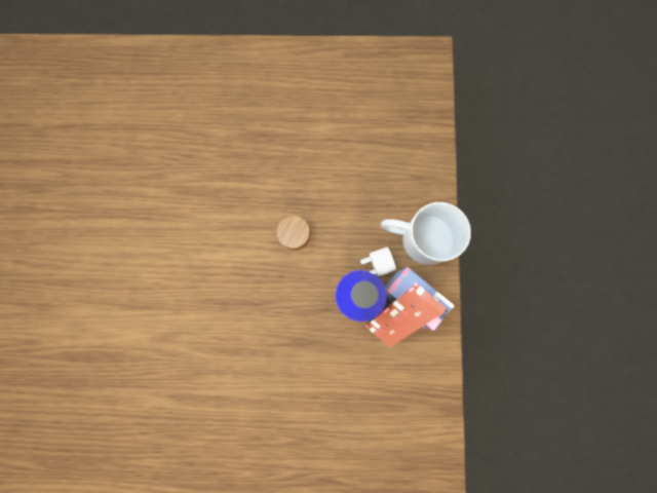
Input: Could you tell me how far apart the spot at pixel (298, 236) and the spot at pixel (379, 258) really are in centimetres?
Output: 13.6 centimetres.
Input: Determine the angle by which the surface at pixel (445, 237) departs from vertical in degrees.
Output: 90°.
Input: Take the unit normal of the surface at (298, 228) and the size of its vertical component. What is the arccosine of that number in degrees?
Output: 0°.
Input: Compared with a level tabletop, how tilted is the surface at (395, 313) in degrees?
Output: 61°.
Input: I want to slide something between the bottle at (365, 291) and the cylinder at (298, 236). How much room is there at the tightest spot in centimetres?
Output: 8.7 centimetres.
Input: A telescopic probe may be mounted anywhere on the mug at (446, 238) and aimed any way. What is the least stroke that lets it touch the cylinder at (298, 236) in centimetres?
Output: 11.6 centimetres.
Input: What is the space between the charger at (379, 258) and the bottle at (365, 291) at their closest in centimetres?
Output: 0.5 centimetres.
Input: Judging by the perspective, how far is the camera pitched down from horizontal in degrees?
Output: 81°.
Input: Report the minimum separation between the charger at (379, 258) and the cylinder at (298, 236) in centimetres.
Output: 9.3 centimetres.
